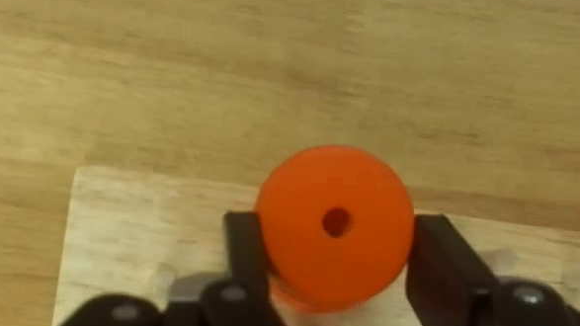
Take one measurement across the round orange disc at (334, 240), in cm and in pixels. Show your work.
Real span ≈ 3.6 cm
Edge pixels: (277, 166), (376, 295)
Span in the image = √((376 − 277)² + (295 − 166)²) = 163 px
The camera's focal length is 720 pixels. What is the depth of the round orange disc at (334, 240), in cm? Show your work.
Depth = focal length × real span ÷ span in the image = 720 × 3.6 ÷ 163 = 15.9 cm
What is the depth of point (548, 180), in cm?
21.9
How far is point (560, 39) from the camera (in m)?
0.23
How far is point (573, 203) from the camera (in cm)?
21.9
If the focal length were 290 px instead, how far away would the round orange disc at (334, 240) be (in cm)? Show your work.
Depth = focal length × real span ÷ span in the image = 290 × 3.6 ÷ 163 = 6.4 cm
